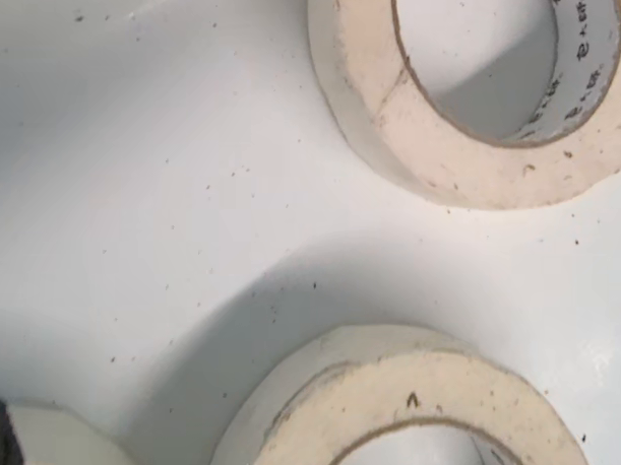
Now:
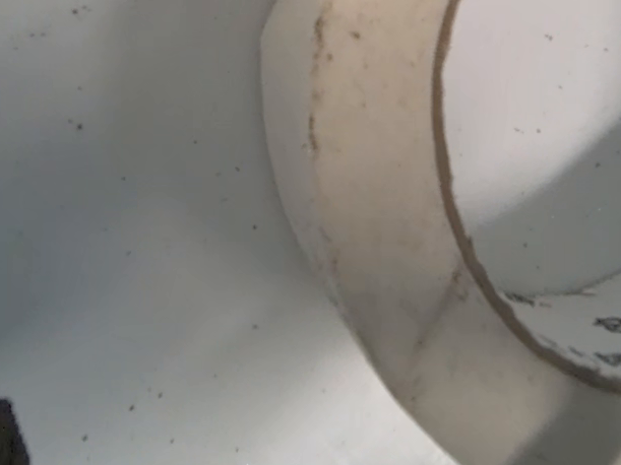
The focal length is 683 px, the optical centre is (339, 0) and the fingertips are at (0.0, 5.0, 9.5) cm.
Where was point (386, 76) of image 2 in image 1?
out of view
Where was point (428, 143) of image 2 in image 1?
[389, 10]
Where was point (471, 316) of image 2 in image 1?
[408, 91]
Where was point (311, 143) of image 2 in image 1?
[336, 4]
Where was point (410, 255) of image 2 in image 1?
[380, 59]
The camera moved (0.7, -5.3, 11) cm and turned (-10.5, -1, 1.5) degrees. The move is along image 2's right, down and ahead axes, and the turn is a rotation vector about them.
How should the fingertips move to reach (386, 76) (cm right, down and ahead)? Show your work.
In image 1: out of view, so can't triangulate
Depth by eye ≈ 9.2 cm
Right of the camera = (x - centre x) × depth / focal length = (386 - 339) × 9.2 / 683 = 0.6 cm
Down from the camera = (y - centre y) × depth / focal length = (76 - 0) × 9.2 / 683 = 1.0 cm
From the fingertips = (right, down, depth) - fingertips = (0.6, 1.0, 9.2) - (0.0, 5.0, 9.5) = (0.6, -4.0, -0.3) cm
Would closing now pinch that exact spot? no
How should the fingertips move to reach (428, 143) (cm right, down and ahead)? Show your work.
In image 1: (389, 10)
Lens distortion: small
Without the rotation = (389, 10) rotated by (10.5, 1, -1.5) degrees = (400, -118)
Shift in y = -118 - 143 = -261 px
Pixels from centre = -118 - 0 = -118 px
Depth = (focal length × move down - pixels from centre × move ahead) / shift = (683 × (-5.3) - (-118) × 11) / (-261) = (-3619.9 - (-1298)) / (-261) = -2321.9 / (-261) = 8.9 cm
Right of the camera ≈ 1.2 cm
Down from the camera ≈ 1.7 cm
From the fingertips = (right, down, depth) - fingertips = (1.2, 1.7, 8.9) - (0.0, 5.0, 9.5) = (1.2, -3.3, -0.6) cm
Would closing now pinch that exact spot? no
